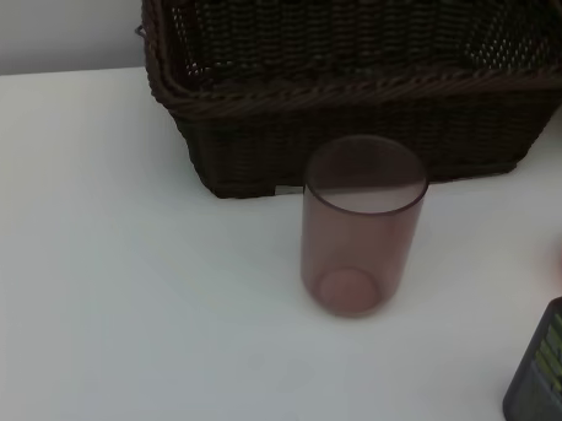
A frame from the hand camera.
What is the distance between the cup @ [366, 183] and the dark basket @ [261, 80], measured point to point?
26.1 centimeters

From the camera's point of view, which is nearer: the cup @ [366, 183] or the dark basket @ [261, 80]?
the cup

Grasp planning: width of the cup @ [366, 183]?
6.5 centimeters

